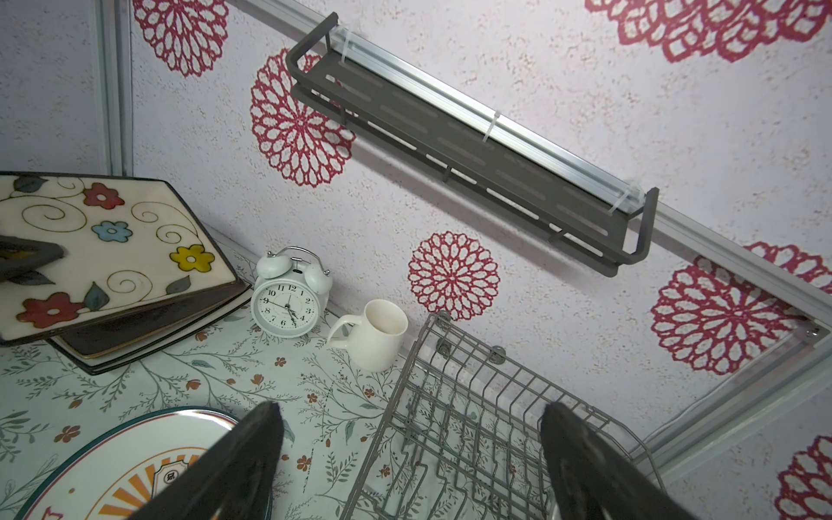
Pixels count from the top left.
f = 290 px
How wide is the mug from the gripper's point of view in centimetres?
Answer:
Just about 10.9 centimetres.
